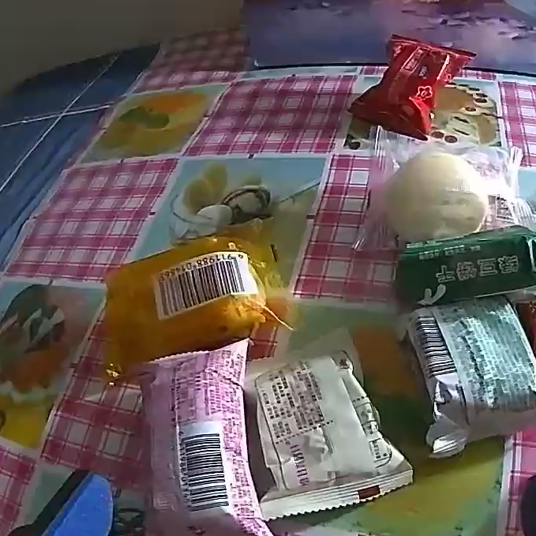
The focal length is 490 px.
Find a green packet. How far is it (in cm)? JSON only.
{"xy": [514, 258], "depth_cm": 20.7}
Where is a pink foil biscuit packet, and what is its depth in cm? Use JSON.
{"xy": [203, 518], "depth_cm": 17.8}
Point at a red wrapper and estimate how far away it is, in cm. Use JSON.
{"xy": [400, 101], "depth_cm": 31.2}
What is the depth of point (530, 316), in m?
0.223
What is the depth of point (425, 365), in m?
0.208
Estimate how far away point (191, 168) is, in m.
0.353
